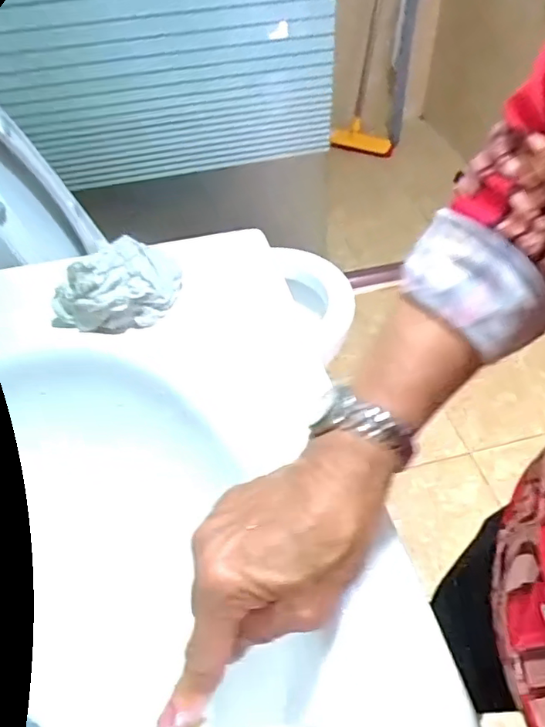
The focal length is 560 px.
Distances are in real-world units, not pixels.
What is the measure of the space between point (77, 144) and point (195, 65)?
0.314m

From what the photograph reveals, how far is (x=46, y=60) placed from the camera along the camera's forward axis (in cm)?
100.2

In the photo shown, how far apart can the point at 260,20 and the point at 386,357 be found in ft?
3.450

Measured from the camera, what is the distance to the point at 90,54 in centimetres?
101.2

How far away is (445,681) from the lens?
306 mm

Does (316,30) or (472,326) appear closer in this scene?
(472,326)

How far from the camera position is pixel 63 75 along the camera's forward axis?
102.8cm

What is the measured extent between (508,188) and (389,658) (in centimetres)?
25.6

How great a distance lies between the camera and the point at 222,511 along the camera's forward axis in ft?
0.899

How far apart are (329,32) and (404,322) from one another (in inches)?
42.93

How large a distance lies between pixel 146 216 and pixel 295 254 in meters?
0.654

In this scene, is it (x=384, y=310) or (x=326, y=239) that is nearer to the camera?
(x=384, y=310)

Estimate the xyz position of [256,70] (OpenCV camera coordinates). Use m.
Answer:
(-0.032, -0.596, 1.147)

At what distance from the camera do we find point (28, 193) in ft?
2.860

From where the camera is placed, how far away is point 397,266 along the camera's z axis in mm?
1615

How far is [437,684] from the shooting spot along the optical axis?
30.6cm

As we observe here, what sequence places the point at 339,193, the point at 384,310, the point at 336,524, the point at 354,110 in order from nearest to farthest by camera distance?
the point at 336,524
the point at 384,310
the point at 339,193
the point at 354,110

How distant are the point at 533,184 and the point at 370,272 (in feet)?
4.467

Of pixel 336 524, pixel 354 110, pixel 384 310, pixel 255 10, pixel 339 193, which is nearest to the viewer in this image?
pixel 336 524

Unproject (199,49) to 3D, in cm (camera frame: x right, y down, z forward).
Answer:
(-14.1, -60.5, 108.7)

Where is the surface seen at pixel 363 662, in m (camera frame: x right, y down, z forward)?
(0.051, 0.169, 0.318)

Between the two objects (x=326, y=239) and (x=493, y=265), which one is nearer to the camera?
(x=493, y=265)

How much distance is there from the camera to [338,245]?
5.891 ft
